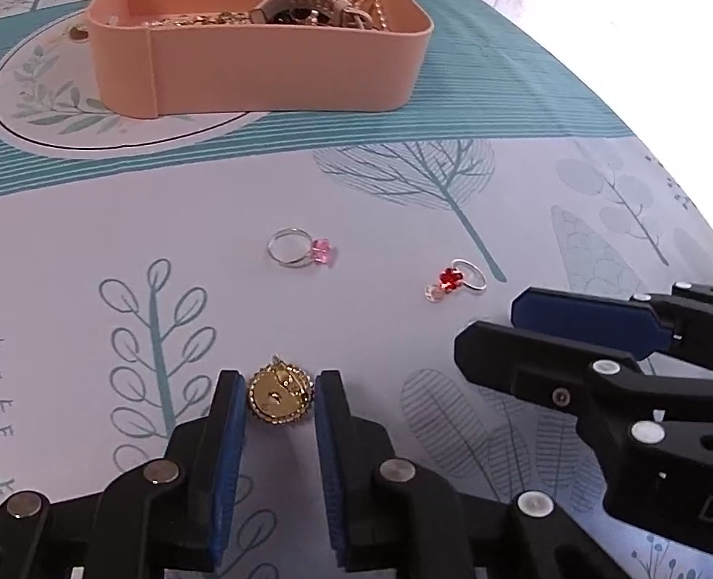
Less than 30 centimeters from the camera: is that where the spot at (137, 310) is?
yep

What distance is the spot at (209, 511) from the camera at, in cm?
6.9 centimeters

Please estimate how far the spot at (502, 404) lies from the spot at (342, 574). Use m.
0.075 meters

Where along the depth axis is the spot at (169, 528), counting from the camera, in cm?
6.5 centimeters

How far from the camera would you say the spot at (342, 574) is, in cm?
10.8 centimeters

